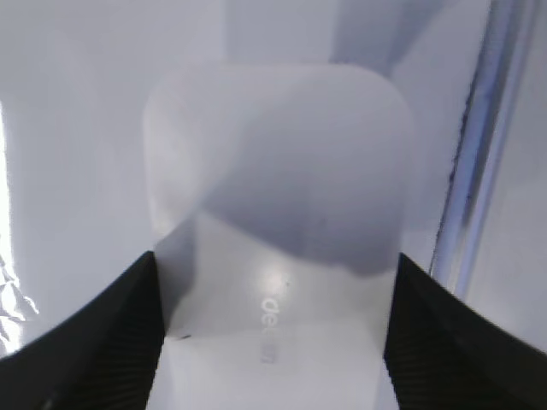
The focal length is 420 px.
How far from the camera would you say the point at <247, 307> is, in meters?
0.109 meters
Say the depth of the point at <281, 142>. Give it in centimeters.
9.5 centimeters
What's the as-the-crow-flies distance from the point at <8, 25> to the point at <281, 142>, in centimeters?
16.9 centimeters
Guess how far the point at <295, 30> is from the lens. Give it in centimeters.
19.2 centimeters
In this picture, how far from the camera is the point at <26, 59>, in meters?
0.196 meters
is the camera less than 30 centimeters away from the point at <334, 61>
Yes
